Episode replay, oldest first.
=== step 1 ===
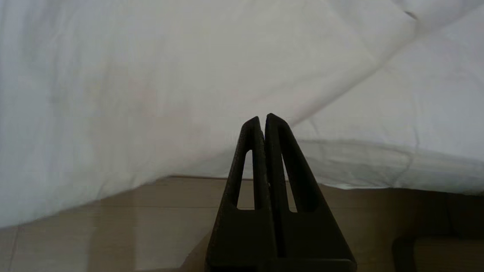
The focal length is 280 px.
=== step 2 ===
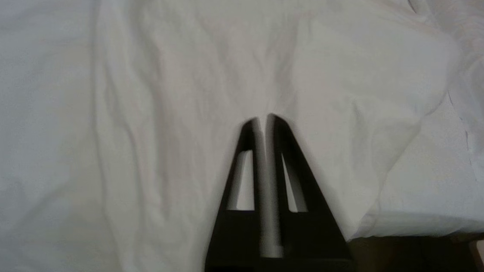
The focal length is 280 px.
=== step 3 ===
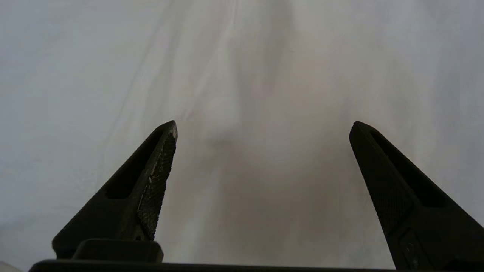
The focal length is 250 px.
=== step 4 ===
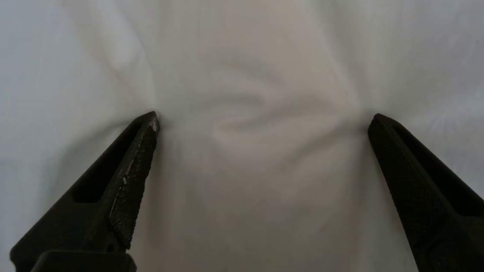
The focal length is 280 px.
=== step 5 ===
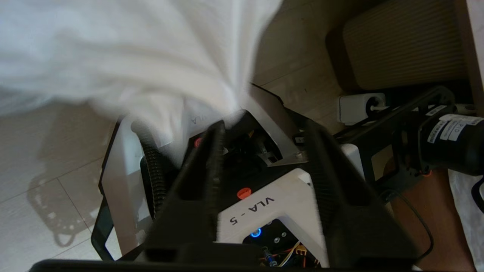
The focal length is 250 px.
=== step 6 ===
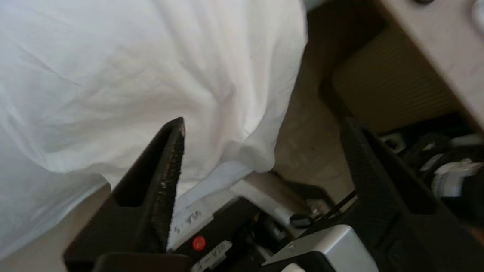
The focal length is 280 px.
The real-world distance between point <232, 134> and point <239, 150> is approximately 35 mm.
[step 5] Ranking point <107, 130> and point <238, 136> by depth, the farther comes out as point <107, 130>.
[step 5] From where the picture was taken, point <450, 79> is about 547 mm away.
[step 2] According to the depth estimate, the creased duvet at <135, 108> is 367 mm from the camera.
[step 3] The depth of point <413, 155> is 174 mm.
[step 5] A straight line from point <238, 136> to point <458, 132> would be 377 mm long.
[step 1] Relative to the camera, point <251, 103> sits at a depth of 341 mm.
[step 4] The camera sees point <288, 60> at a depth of 147 mm.
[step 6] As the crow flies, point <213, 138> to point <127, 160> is 111 mm.
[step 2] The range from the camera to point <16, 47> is 340 mm.
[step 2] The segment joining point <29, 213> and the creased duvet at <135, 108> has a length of 167 mm.
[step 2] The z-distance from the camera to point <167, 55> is 380 mm.
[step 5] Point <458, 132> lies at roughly 331 mm from the camera.
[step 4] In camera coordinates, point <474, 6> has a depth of 155 mm.
